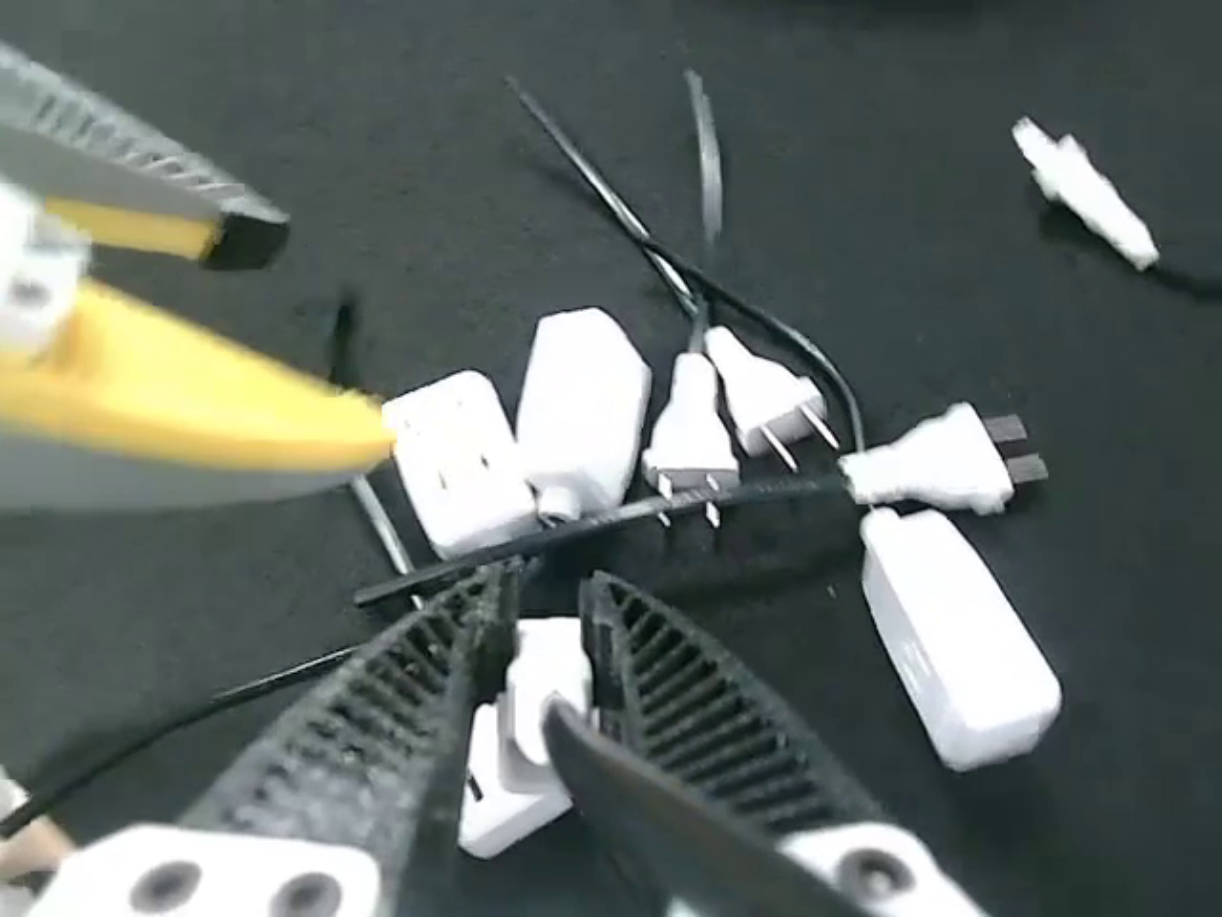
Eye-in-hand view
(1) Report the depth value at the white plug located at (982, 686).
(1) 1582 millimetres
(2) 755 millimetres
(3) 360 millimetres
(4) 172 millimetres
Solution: 4
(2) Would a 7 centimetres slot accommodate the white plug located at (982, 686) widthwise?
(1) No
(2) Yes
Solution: 2
